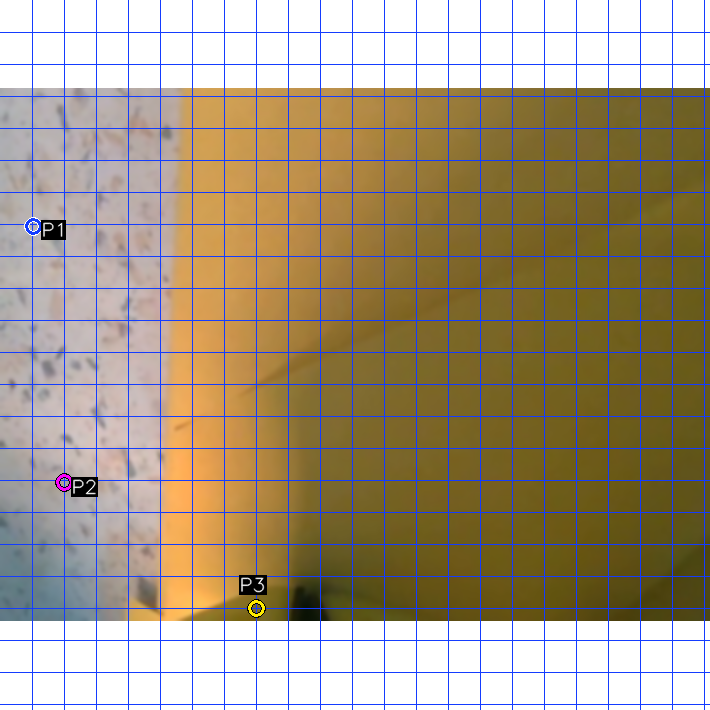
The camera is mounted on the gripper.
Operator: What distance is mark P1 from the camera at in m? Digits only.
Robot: 0.102
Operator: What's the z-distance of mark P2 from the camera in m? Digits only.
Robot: 0.116
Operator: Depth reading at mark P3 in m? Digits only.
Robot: 0.080
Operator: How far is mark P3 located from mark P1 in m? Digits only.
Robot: 0.064
